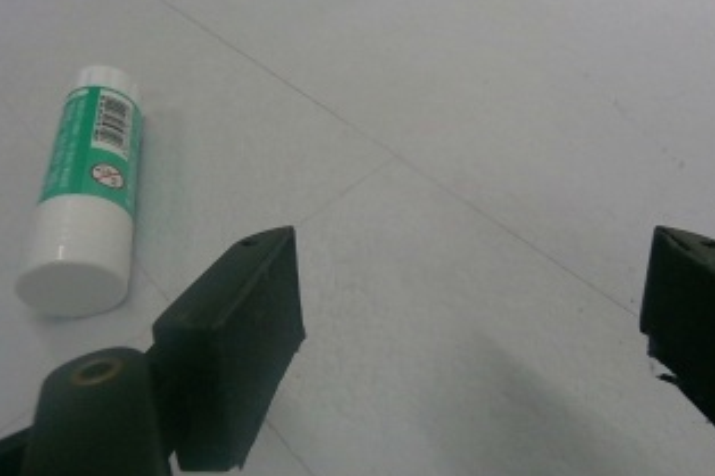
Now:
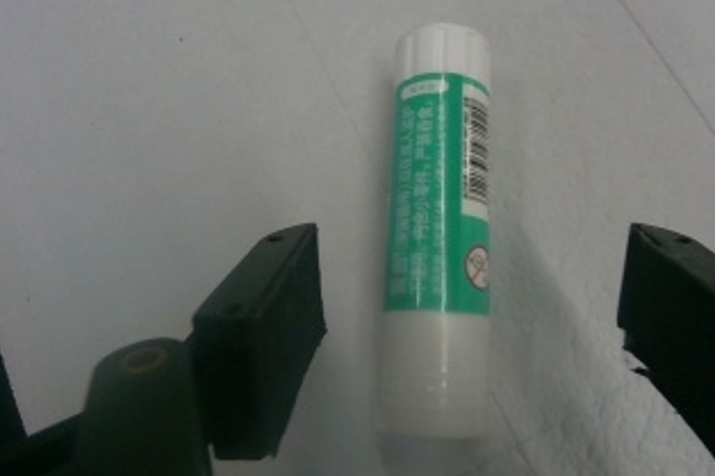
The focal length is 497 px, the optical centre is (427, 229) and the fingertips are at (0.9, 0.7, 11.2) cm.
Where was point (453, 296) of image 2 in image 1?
[75, 186]
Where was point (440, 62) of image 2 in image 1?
[86, 81]
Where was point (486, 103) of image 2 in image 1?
[126, 103]
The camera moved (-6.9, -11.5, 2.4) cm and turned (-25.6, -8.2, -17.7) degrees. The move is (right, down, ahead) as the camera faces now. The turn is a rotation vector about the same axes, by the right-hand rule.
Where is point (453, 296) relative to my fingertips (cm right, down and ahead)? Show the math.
Same point in image 1: (75, 186)
Lens distortion: small
Corrected for the turn = (75, 186) rotated by (25.6, 8.2, 17.7) degrees = (183, -160)
Parallax in y = -160 − 296 = -456 px
Pixels from centre = -160 − 229 = -389 px
Depth = (focal length × move down − pixels from centre × move ahead) ÷ parallax = (497 × (-11.5) − (-389) × 2.4) ÷ (-456) = (-5715.5 − (-933.6)) ÷ (-456) = -4781.9 ÷ (-456) = 10.5 cm
Right of the camera = (x − centre x) × depth ÷ focal length = (453 − 427) × 10.5 ÷ 497 = 0.5 cm
Down from the camera = (y − centre y) × depth ÷ focal length = (296 − 229) × 10.5 ÷ 497 = 1.4 cm
Offset = (right, down, depth) − fingertips = (0.5, 1.4, 10.5) − (0.9, 0.7, 11.2) = (-0.4, 0.7, -0.7) cm
Is that point where the fingertips would close? yes
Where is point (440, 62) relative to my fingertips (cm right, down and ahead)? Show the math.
Same point in image 1: (86, 81)
Lens distortion: small
Corrected for the turn = (86, 81) rotated by (25.6, 8.2, 17.7) degrees = (201, -312)
Parallax in y = -312 − 62 = -374 px
Pixels from centre = -312 − 229 = -541 px
Depth = (focal length × move down − pixels from centre × move ahead) ÷ parallax = (497 × (-11.5) − (-541) × 2.4) ÷ (-374) = (-5715.5 − (-1298.4)) ÷ (-374) = -4417.1 ÷ (-374) = 11.8 cm
Right of the camera = (x − centre x) × depth ÷ focal length = (440 − 427) × 11.8 ÷ 497 = 0.3 cm
Down from the camera = (y − centre y) × depth ÷ focal length = (62 − 229) × 11.8 ÷ 497 = -4.0 cm
Offset = (right, down, depth) − fingertips = (0.3, -4.0, 11.8) − (0.9, 0.7, 11.2) = (-0.6, -4.7, 0.6) cm
Is that point where the fingertips would close? no
